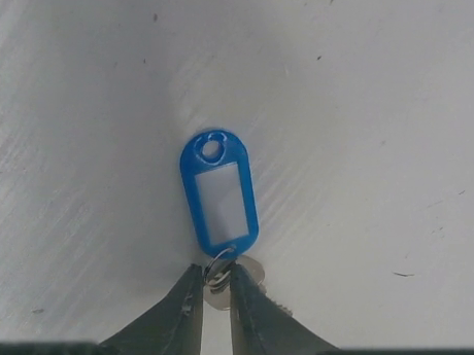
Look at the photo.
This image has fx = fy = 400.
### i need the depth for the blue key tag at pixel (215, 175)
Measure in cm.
~13.2 cm

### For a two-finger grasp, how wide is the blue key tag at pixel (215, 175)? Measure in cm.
~2.3 cm

